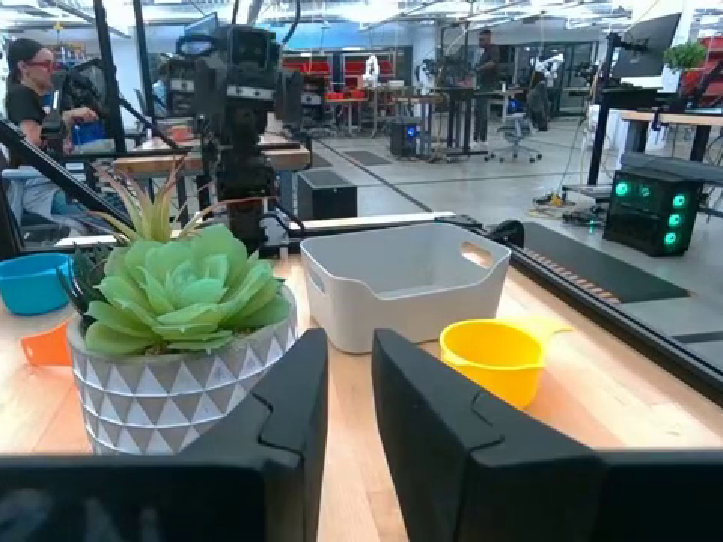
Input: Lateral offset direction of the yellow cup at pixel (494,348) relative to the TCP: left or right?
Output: right
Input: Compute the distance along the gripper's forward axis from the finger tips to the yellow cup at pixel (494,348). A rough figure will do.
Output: 267 mm
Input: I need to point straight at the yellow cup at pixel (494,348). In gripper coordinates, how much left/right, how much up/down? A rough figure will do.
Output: 146 mm right, then 150 mm down
